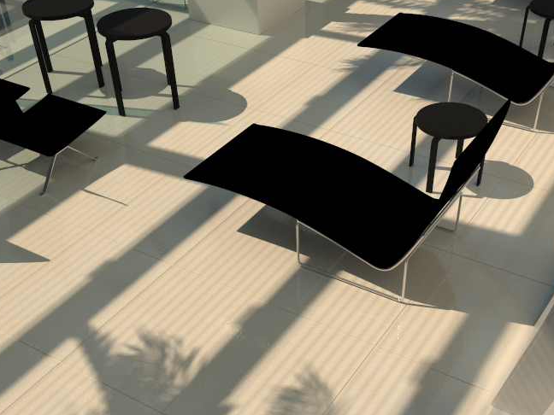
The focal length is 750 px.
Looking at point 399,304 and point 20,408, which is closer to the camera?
point 20,408

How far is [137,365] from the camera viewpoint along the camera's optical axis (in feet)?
15.1

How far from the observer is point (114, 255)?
5537 millimetres

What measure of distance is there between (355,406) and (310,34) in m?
5.49

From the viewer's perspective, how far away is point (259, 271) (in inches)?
210

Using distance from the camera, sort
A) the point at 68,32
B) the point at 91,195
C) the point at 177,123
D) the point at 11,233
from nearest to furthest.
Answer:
the point at 11,233
the point at 91,195
the point at 177,123
the point at 68,32

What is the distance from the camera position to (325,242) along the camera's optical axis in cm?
558

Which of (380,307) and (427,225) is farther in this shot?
(380,307)

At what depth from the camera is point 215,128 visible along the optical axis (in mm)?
7074

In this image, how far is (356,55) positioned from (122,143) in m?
2.83

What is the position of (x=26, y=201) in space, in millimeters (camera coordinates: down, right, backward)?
(-35, -2035, -6177)

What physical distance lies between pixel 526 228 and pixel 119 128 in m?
3.77

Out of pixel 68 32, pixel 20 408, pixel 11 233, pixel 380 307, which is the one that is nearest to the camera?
pixel 20 408

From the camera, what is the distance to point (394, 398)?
169 inches

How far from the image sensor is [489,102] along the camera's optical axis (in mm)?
7291

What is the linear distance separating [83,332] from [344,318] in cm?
173

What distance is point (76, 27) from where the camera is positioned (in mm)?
8794

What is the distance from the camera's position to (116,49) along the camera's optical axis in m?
8.65

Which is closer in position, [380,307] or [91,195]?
[380,307]

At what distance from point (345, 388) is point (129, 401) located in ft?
4.26

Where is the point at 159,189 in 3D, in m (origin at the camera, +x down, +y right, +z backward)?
(-0.14, -0.97, -6.26)

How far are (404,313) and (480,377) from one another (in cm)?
70

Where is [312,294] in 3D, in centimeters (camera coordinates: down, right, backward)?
(60, 24, -509)
